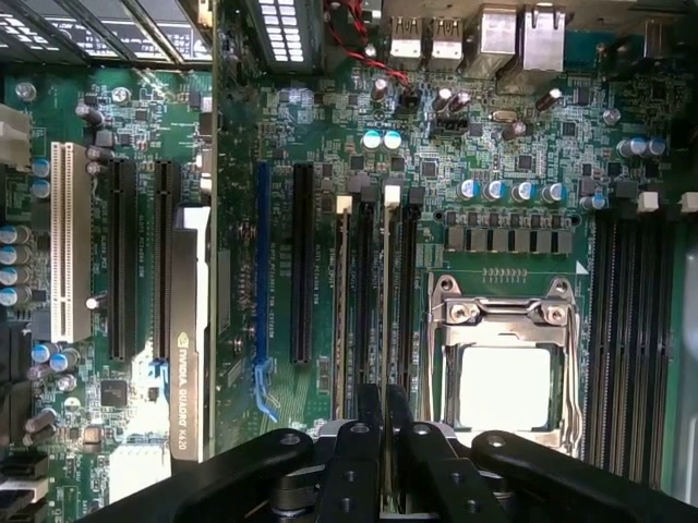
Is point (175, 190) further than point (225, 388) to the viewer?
Yes

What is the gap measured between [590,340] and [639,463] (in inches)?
2.62

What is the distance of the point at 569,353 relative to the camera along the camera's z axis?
8.05 inches

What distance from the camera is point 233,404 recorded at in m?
0.15

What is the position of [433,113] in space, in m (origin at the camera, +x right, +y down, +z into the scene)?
(0.040, -0.071, 0.199)

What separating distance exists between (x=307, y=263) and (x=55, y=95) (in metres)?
0.14

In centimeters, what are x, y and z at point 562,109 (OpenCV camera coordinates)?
(10.2, -7.5, 20.2)

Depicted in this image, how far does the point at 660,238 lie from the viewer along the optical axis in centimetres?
20.2

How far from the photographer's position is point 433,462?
0.295ft

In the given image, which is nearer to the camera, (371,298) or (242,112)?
(242,112)

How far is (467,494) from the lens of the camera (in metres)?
0.08

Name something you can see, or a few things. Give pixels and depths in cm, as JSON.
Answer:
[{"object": "CPU socket", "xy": [502, 376], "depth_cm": 19.9}, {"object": "black graphics card", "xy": [188, 349], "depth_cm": 13.0}, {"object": "white slot latch", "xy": [392, 197], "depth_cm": 18.1}]

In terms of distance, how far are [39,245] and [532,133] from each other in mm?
234

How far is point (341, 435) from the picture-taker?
10.6cm

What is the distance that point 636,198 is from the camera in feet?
0.66

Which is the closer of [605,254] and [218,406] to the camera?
[218,406]

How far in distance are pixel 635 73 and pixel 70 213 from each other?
0.26 m

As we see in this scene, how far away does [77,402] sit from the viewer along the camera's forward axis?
0.648 feet
